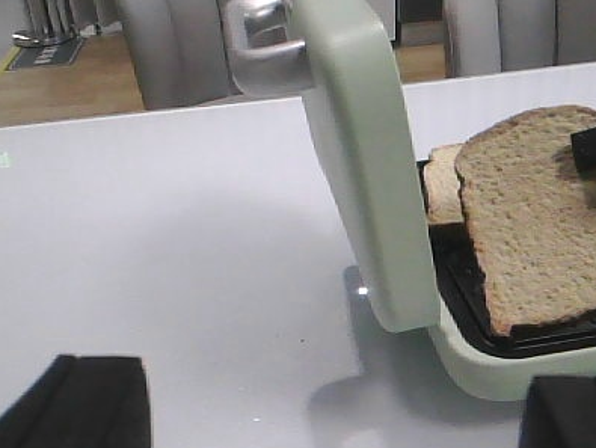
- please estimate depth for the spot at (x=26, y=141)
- about 85.9 centimetres
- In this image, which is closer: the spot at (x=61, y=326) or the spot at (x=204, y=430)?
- the spot at (x=204, y=430)
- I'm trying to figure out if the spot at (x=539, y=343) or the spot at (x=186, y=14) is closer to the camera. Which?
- the spot at (x=539, y=343)
